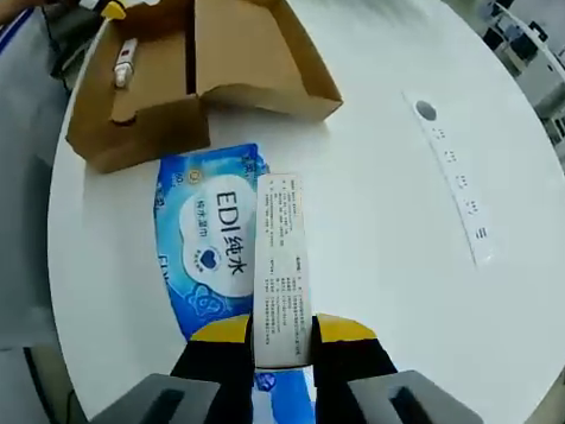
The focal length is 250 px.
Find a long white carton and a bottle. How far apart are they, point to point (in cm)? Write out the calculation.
Long white carton: pixel (280, 277), depth ≈ 11.7 cm
Bottle: pixel (122, 69), depth ≈ 28.8 cm
Offset across the image ≈ 35.2 cm
Depth offset = 28.8 − 11.7 = 17.1 cm
Total distance = √(offset across the image² + depth offset²) = √(35.2² + 17.1²) = 39.1 cm
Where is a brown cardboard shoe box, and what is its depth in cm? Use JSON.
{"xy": [226, 42], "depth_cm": 25.5}
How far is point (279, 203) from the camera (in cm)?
13.7
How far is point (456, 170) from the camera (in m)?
0.309
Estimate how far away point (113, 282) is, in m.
0.224
